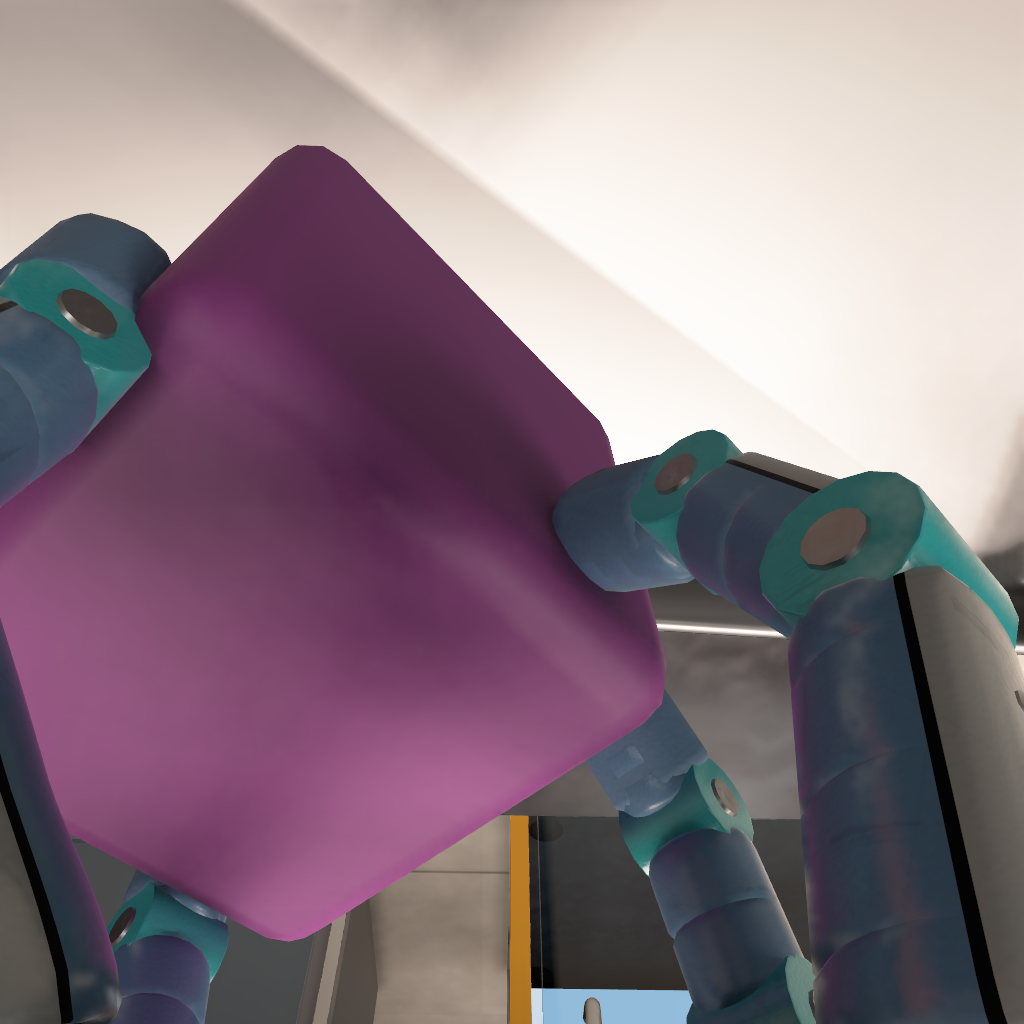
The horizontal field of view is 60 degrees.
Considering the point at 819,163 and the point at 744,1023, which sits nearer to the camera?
the point at 744,1023

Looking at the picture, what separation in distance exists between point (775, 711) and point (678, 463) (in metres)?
0.377

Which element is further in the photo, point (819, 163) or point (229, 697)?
point (819, 163)

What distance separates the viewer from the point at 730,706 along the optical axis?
0.442 m

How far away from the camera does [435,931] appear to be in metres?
2.074

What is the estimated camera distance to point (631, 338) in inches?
13.23

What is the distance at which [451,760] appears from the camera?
11.5 cm

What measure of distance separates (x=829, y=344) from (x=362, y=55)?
0.637 feet

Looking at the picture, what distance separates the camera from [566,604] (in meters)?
0.106

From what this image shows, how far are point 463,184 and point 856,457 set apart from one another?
0.188 meters

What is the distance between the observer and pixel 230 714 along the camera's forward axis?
0.360 feet

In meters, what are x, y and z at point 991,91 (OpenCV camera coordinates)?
(0.157, -0.138, 0.292)

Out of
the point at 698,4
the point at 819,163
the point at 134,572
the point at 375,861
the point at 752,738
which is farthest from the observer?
the point at 752,738

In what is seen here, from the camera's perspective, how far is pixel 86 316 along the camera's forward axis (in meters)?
0.081

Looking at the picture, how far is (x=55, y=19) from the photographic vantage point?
0.282m

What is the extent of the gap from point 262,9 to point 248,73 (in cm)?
1.9

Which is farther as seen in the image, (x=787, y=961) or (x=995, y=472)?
(x=995, y=472)

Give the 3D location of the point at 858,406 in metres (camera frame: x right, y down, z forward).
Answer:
(0.136, -0.041, 0.350)

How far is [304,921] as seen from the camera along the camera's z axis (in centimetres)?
13.3

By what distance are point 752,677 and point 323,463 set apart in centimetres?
37.6

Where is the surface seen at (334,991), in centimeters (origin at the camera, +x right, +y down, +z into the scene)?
(-31.2, 84.3, 157.0)

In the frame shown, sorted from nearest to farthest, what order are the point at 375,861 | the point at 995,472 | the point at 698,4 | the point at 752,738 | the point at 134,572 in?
the point at 134,572, the point at 375,861, the point at 698,4, the point at 995,472, the point at 752,738

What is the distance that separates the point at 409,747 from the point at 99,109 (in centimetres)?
27.4
